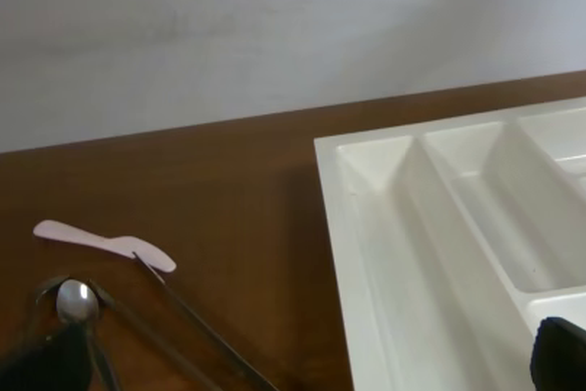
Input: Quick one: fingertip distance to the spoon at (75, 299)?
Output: 0.308m.
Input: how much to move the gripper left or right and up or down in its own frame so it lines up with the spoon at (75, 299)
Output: Left 0.175m, down 0.158m.
